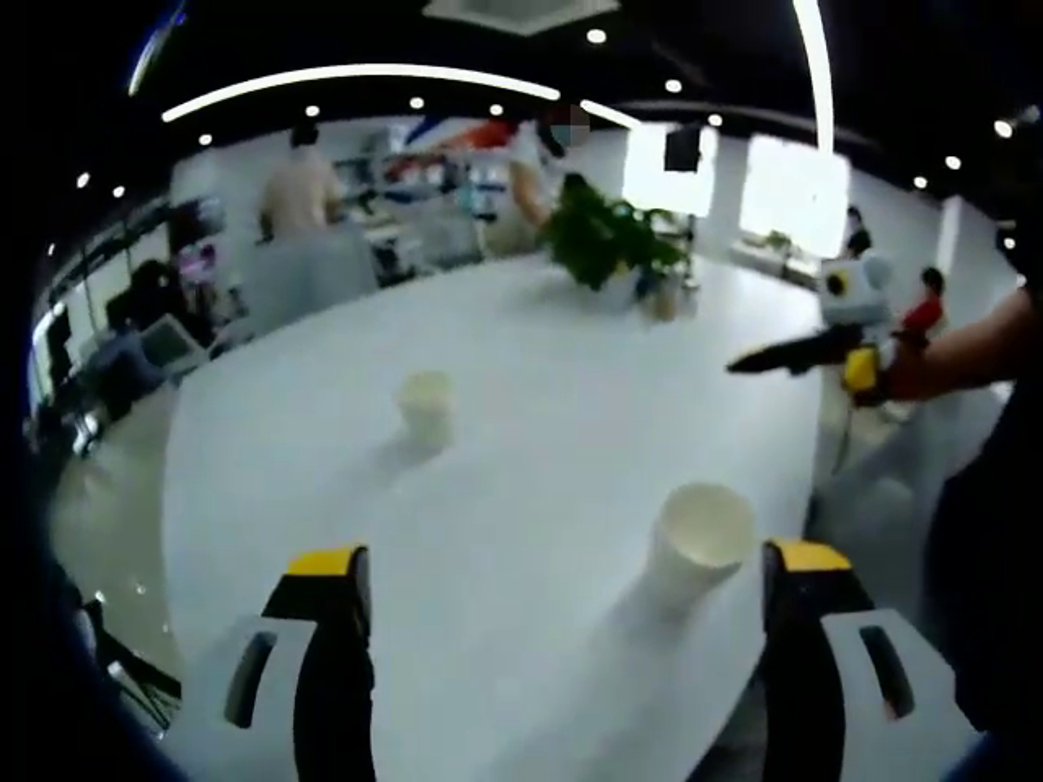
To place the white paper cup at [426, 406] at the green plant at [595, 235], which direction across the image would it travel, left or right?
Right.
In this wrist-camera image, is the green plant closer to the camera than the white paper cup or farther from it?
Farther.
Relative to the green plant, is the white paper cup up or down in the image?
Down.
